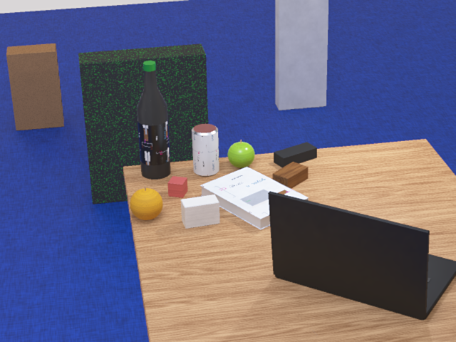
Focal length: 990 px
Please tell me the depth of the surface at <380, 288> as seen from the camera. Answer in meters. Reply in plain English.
Roughly 1.97 m from the viewpoint.
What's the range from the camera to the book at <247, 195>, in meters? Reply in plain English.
It's 2.38 m away.
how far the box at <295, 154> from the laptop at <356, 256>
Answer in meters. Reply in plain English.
Roughly 0.65 m in a straight line.
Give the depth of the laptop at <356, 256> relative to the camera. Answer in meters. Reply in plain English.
It's about 1.96 m away.
